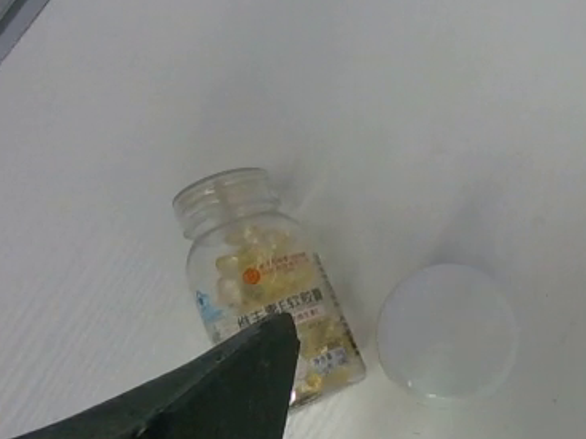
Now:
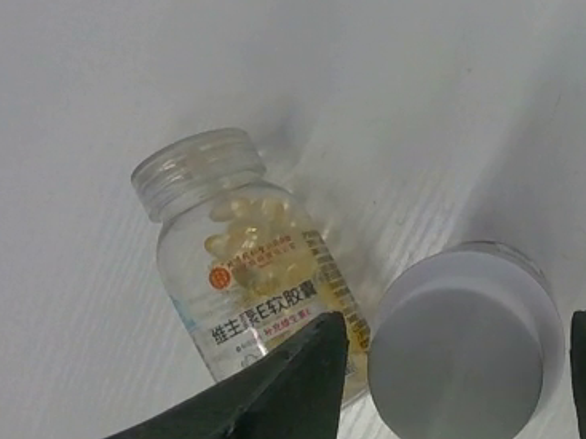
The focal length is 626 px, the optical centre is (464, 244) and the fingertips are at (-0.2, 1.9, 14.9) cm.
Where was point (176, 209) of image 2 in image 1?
[206, 229]
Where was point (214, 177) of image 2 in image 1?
[240, 205]
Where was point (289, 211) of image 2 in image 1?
[296, 237]
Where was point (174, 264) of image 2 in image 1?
[199, 273]
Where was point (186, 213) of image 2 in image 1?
[213, 232]
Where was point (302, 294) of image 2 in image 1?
[313, 298]
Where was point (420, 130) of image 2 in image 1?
[400, 187]
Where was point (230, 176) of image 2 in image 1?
[253, 205]
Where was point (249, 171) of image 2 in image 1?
[268, 203]
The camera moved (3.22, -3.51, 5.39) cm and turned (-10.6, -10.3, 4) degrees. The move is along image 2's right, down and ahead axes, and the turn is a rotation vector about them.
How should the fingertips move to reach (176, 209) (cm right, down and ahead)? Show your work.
In image 1: (206, 229)
Lens distortion: small
Corrected for the turn = (206, 229) rotated by (10.6, 10.3, -4) degrees = (322, 129)
Parallax in x = 322 - 176 = 146 px
Pixels from centre = 322 - 464 = -142 px
Depth = (focal length * move right - pixels from centre * move ahead) / parallax = (626 * 3.22 - (-142) * 5.39) / 146 = (2015.72 - (-765.38)) / 146 = 2781.1 / 146 = 19.0 cm
Right of the camera = (x - centre x) * depth / focal length = (176 - 464) * 19.0 / 626 = -8.7 cm
Down from the camera = (y - centre y) * depth / focal length = (209 - 244) * 19.0 / 626 = -1.1 cm
From the fingertips = (right, down, depth) - fingertips = (-8.7, -1.1, 19.0) - (-0.2, 1.9, 14.9) = (-8.5, -3.0, 4.1) cm
Between the fingers? no
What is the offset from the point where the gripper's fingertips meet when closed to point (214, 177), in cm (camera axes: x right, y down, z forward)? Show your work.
In image 1: (240, 205)
Lens distortion: small
Corrected for the turn = (240, 205) rotated by (10.6, 10.3, -4) degrees = (350, 102)
Parallax in x = 350 - 214 = 136 px
Pixels from centre = 350 - 464 = -114 px
Depth = (focal length * move right - pixels from centre * move ahead) / parallax = (626 * 3.22 - (-114) * 5.39) / 136 = (2015.72 - (-614.46)) / 136 = 2630.18 / 136 = 19.3 cm
Right of the camera = (x - centre x) * depth / focal length = (214 - 464) * 19.3 / 626 = -7.7 cm
Down from the camera = (y - centre y) * depth / focal length = (177 - 244) * 19.3 / 626 = -2.1 cm
From the fingertips = (right, down, depth) - fingertips = (-7.7, -2.1, 19.3) - (-0.2, 1.9, 14.9) = (-7.5, -4.0, 4.4) cm
Between the fingers? no
